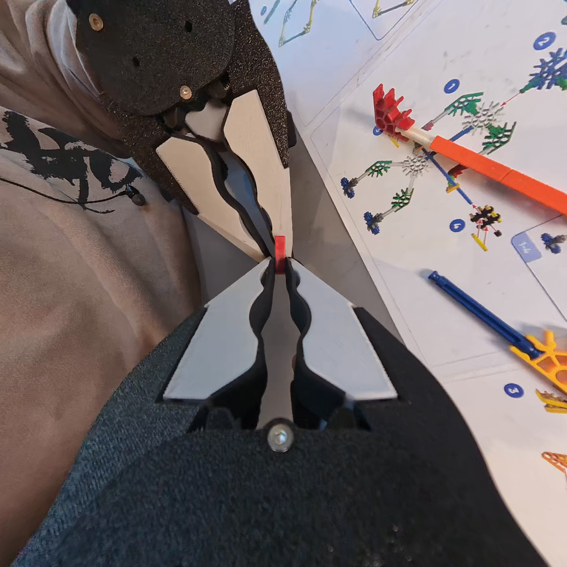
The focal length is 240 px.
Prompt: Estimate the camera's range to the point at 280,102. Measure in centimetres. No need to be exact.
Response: 12 centimetres

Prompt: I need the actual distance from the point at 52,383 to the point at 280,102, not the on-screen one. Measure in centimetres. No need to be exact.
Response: 25 centimetres

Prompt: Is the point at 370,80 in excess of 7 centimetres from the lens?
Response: yep

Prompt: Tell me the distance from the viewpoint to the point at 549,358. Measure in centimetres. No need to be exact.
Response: 10 centimetres

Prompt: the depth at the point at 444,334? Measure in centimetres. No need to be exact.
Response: 13 centimetres

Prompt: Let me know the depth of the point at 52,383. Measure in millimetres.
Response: 177 millimetres

